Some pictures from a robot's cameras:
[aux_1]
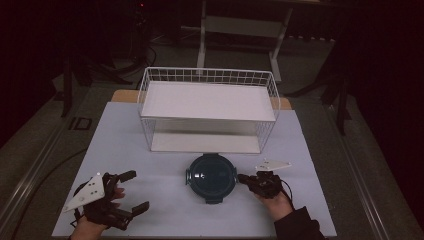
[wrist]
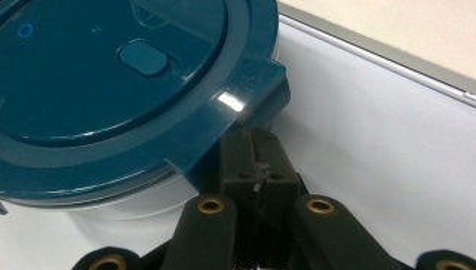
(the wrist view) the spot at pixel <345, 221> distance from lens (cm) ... 6.7
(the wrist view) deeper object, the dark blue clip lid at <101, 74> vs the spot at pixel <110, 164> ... dark blue clip lid at <101, 74>
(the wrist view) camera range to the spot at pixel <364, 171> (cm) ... 15.9
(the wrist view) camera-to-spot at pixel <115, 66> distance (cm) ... 11.3
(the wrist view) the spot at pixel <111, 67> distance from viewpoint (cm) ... 11.2
